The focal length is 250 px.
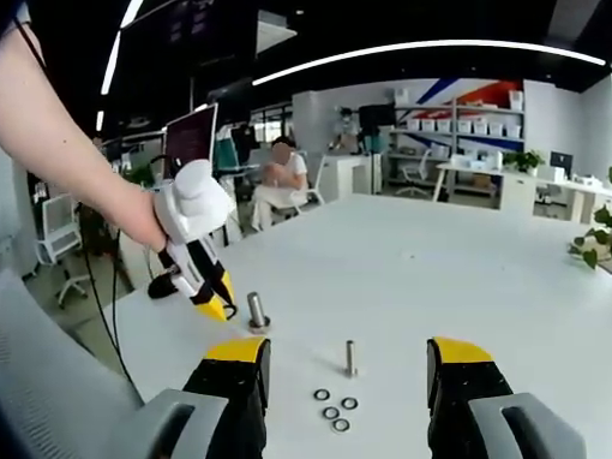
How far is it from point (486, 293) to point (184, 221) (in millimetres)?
508

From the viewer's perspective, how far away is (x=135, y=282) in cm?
180.2

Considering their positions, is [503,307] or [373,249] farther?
[373,249]

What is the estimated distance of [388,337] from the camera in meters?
0.340

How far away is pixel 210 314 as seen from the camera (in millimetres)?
304

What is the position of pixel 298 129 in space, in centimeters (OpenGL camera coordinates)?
(-25.3, 258.9, -623.0)

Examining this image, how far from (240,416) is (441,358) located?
2.88 inches

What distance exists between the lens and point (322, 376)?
288 mm

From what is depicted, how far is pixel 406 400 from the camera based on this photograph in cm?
22.9

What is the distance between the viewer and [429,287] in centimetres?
44.3

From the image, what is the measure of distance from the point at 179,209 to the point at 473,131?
557.0 centimetres

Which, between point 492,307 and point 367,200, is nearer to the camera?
point 492,307

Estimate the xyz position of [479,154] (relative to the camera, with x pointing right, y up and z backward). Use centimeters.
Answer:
(349.6, 156.8, -414.3)

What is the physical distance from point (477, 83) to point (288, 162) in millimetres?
4589

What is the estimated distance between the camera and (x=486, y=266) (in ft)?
1.577

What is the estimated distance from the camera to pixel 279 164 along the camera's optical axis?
260.9 cm

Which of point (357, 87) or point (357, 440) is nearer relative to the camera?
point (357, 440)

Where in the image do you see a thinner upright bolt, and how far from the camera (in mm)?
(351,358), 271 mm
